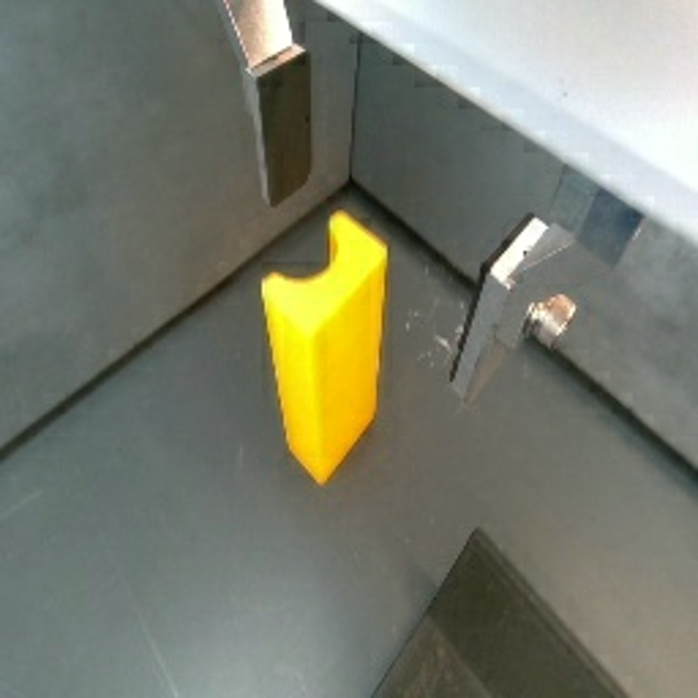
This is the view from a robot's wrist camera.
- the spot at pixel (132, 83) depth value: 27 centimetres
- the spot at pixel (571, 115) camera distance: 7 centimetres
- viewer distance to the spot at pixel (470, 636): 19 centimetres
- Euclidean distance the spot at pixel (132, 83) to the spot at pixel (571, 115): 28 centimetres
